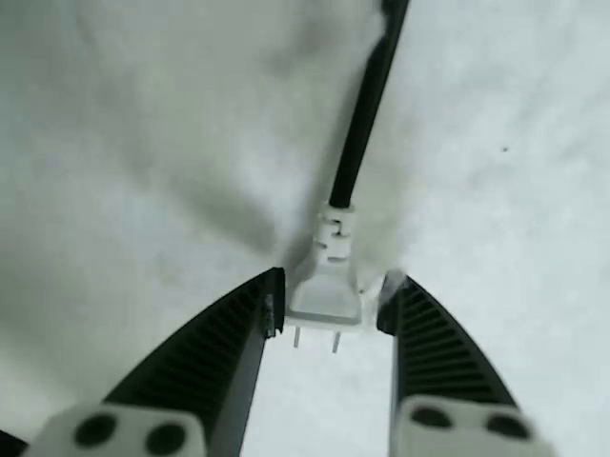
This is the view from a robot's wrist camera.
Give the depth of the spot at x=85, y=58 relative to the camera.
Estimated at 0.101 metres.

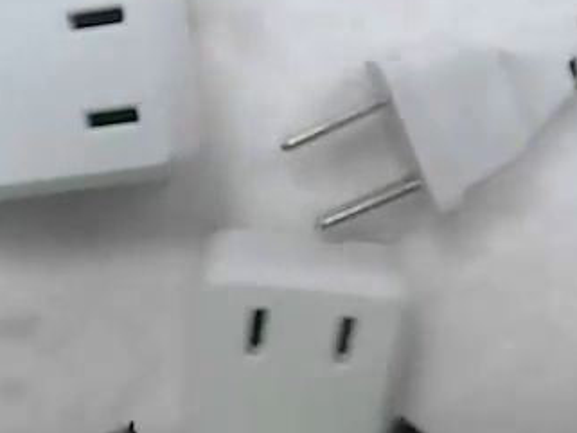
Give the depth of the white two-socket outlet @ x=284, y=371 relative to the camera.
Estimated at 0.115 metres.

